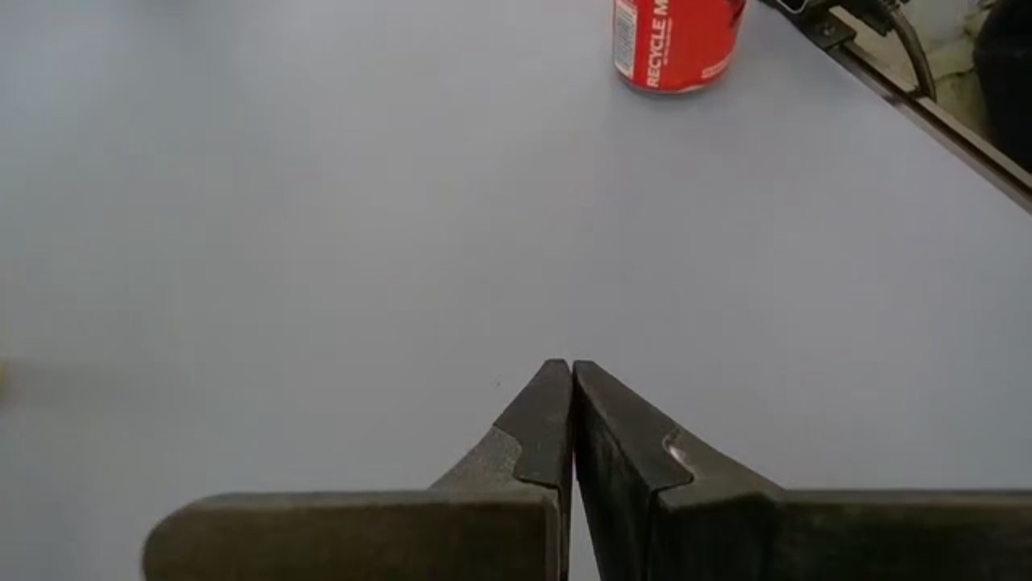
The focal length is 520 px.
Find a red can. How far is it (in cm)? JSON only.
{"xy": [674, 34], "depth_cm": 25.2}
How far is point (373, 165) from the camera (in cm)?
28.7
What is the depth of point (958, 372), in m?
0.19
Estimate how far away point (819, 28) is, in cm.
29.3
